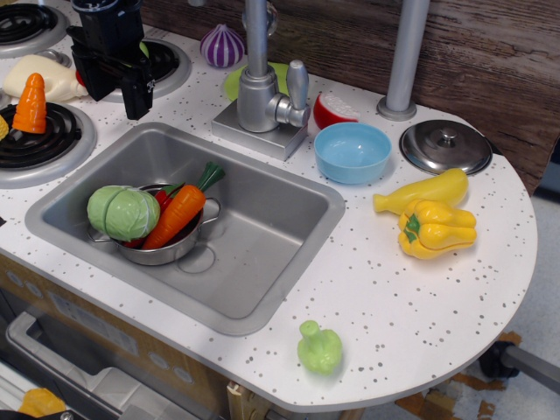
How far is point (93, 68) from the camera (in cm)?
52.3
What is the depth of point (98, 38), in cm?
46.9
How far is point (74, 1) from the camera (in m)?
0.45
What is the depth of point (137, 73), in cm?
48.1
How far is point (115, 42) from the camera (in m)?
0.48
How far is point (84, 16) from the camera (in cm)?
44.6
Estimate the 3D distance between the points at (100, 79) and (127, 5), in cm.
9.6
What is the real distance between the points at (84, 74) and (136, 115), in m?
0.07
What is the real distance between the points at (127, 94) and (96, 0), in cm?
8.5
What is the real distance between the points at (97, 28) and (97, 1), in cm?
2.4
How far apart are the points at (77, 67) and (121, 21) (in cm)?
7.9
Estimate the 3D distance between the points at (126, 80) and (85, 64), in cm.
6.2
